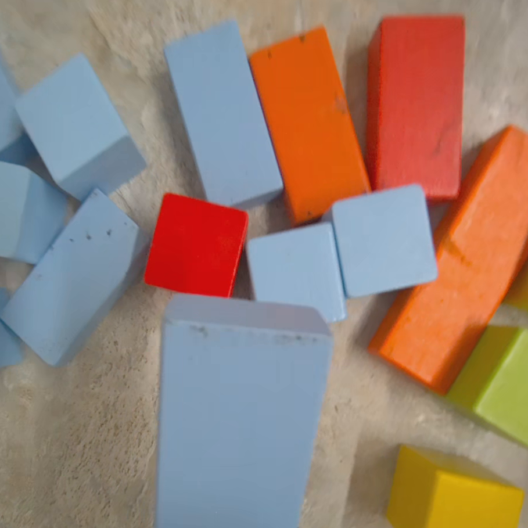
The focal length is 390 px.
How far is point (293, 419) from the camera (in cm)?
6.8
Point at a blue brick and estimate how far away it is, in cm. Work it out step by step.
Pixel: (244, 354)
Edges: (157, 446), (310, 461)
Apparent size = √((310 − 157)² + (461 − 446)²) = 154 px
Actual size ≈ 2.8 cm
Distance from the camera = focal length × actual size / apparent size = 390 × 2.8 / 154 = 7.1 cm
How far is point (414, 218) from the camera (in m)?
0.122
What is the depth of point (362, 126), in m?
0.150
